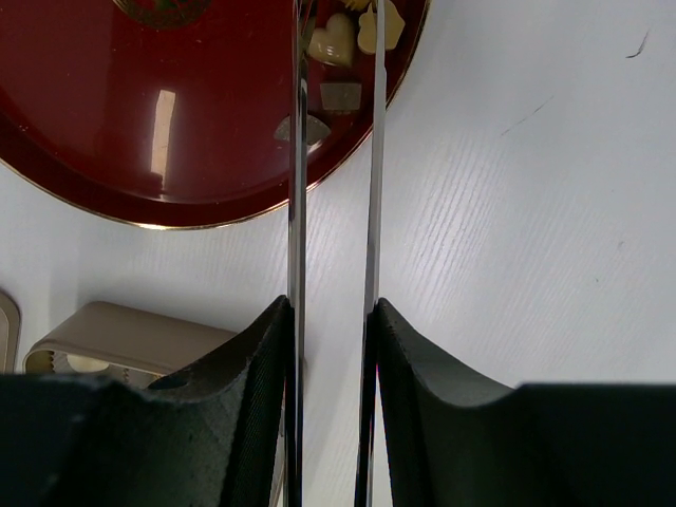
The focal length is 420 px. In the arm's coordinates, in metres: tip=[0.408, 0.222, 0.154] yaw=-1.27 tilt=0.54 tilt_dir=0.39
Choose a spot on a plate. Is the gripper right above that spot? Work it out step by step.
Plate: at (144, 108)
Where the gripper would land: (346, 212)
Error right in the picture: about -0.127 m
Error up in the picture: about 0.067 m
Picture right, in the arm's axes = (cos(yaw), sin(yaw)) = (cos(-1.27), sin(-1.27)) = (0.296, -0.955)
Picture up, in the arm's axes = (-sin(yaw), cos(yaw)) = (0.955, 0.296)
Move = error right * picture right + error up * picture up = -0.127 * (0.296, -0.955) + 0.067 * (0.955, 0.296) = (0.026, 0.141) m
New position = tip + move = (0.408, 0.222) + (0.026, 0.141) = (0.434, 0.363) m
Distance to move = sqrt(0.026^2 + 0.141^2) = 0.143 m
Lined up (within 0.02 m)? 0.143 >= 0.02, so no
